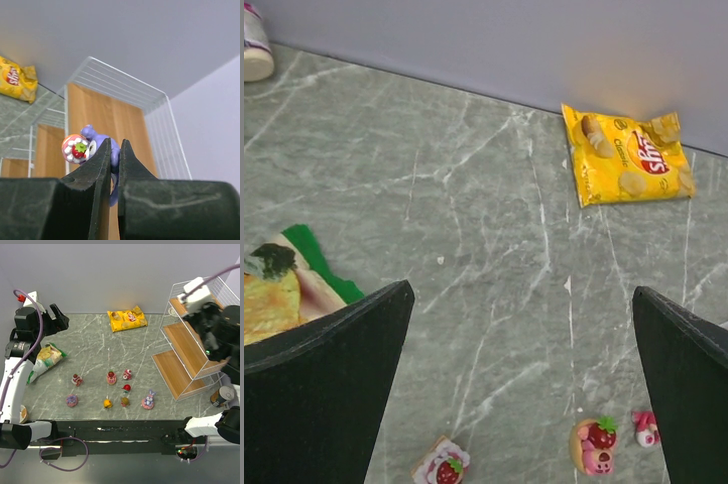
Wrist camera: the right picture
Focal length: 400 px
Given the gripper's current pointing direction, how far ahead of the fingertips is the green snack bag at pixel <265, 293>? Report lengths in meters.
Looks like 0.10 meters.
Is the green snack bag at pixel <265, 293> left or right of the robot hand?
Left for the green snack bag at pixel <265, 293>.
